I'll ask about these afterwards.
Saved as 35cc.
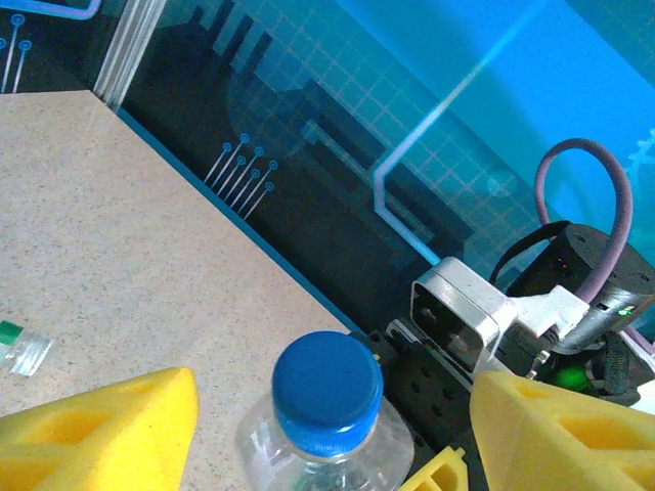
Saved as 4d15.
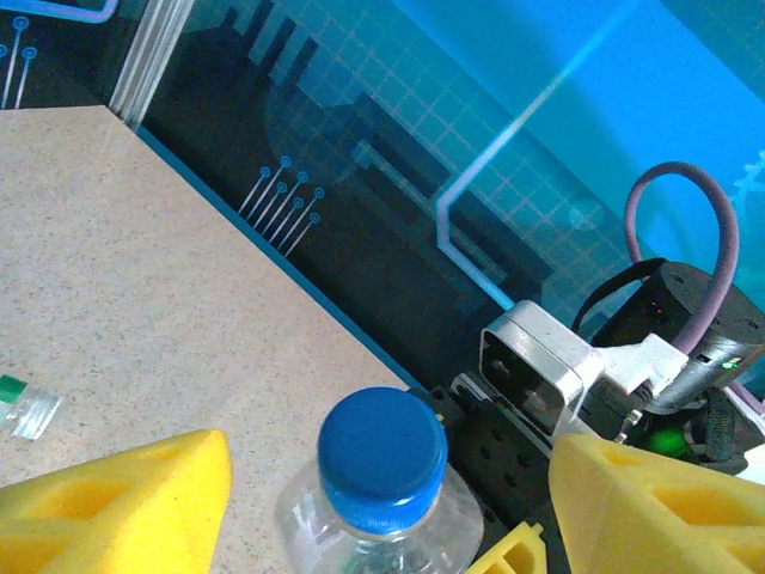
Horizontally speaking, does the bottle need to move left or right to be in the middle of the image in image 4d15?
right
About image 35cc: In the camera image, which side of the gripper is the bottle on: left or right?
left
